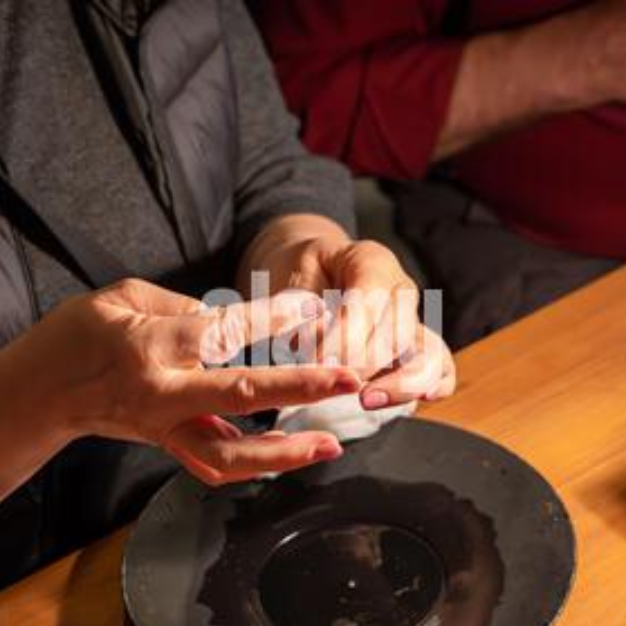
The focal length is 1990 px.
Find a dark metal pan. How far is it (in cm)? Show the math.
Location: (357, 559)
Edges: (124, 586), (573, 541)
Size in the image = √((573 − 124)² + (586 − 541)²) = 451 px
Actual size ≈ 22.5 cm
Depth = focal length × actual size ÷ size in the image = 1990 × 22.5 ÷ 451 = 99.3 cm
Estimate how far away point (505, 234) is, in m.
1.489
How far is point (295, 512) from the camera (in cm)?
102.7
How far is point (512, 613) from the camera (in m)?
0.950
